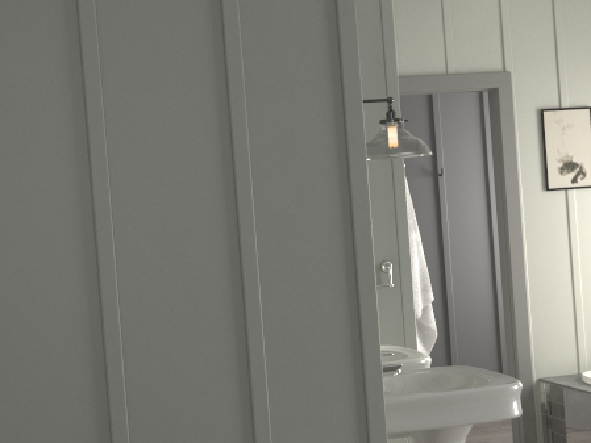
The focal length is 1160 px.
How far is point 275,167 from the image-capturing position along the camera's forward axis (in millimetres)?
3326

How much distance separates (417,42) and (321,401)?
136 inches

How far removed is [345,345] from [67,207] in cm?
89

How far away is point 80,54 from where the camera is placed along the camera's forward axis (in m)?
3.20

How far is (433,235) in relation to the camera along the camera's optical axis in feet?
25.6

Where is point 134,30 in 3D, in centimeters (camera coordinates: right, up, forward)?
(-44, 53, 323)

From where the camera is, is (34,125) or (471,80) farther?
(471,80)

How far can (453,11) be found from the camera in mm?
6455

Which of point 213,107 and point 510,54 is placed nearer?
point 213,107

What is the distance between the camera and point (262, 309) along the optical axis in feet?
10.9

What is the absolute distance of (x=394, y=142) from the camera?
11.3 feet

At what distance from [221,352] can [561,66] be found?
155 inches

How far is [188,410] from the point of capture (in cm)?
326

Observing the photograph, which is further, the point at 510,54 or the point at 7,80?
the point at 510,54

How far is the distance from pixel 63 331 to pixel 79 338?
46 millimetres

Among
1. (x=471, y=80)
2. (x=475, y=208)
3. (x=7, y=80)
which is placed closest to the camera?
(x=7, y=80)

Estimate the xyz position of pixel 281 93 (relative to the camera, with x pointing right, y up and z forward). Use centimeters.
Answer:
(-4, 36, 333)

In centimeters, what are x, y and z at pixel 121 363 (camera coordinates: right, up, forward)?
(-48, -39, 320)

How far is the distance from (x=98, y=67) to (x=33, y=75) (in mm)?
175

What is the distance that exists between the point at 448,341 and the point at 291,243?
4660 mm

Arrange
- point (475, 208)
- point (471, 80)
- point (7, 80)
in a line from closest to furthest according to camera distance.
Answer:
point (7, 80)
point (471, 80)
point (475, 208)

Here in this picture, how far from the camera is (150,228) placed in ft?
10.6

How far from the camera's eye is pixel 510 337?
21.5 ft
